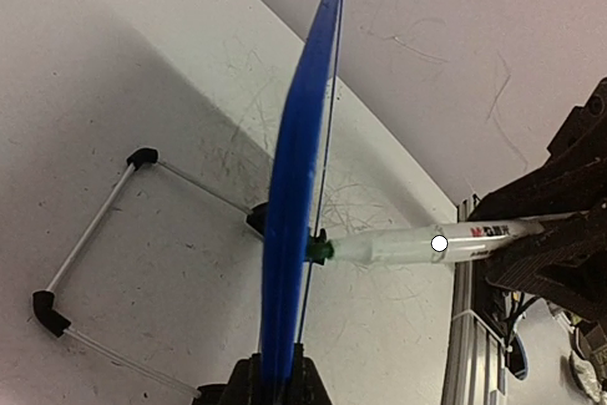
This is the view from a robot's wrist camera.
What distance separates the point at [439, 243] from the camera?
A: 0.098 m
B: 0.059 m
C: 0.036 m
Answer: A
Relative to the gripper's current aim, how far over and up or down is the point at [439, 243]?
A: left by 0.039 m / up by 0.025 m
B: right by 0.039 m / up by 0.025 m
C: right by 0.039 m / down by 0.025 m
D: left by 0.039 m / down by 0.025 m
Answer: B
